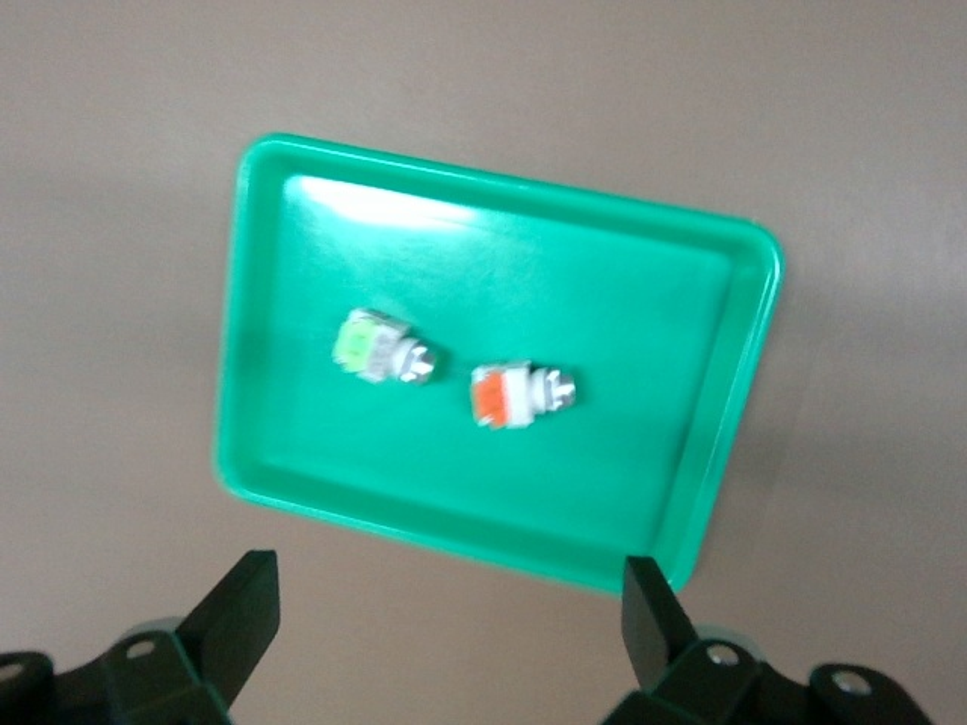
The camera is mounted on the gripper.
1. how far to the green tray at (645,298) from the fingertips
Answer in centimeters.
26.2 centimeters
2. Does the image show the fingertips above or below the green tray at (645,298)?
below
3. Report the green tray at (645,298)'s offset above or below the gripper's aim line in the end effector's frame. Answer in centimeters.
8.9 centimeters up
